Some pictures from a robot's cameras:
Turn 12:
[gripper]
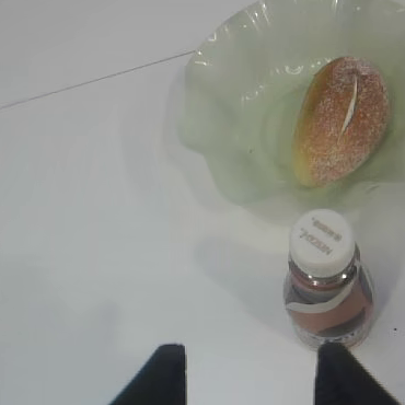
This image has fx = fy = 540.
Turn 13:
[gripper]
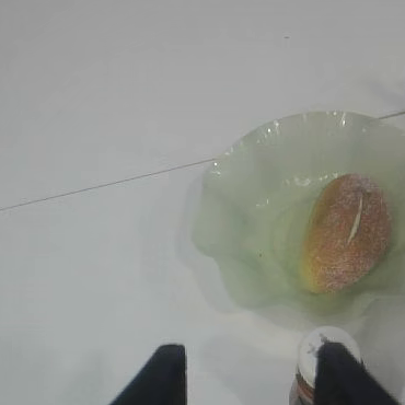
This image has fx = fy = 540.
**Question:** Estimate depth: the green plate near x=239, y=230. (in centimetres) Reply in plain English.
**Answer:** The depth of the green plate near x=239, y=230 is 49.8 cm.

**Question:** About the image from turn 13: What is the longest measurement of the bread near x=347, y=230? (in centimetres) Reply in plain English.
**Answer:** Measured end to end, the bread near x=347, y=230 is approximately 10.2 cm.

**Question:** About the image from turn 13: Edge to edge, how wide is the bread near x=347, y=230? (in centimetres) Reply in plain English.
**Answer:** The breadth of the bread near x=347, y=230 is about 6.7 cm.

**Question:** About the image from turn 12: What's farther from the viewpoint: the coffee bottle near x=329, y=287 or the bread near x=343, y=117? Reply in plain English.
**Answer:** Between the coffee bottle near x=329, y=287 and the bread near x=343, y=117, the greater distance from the camera belongs to the bread.

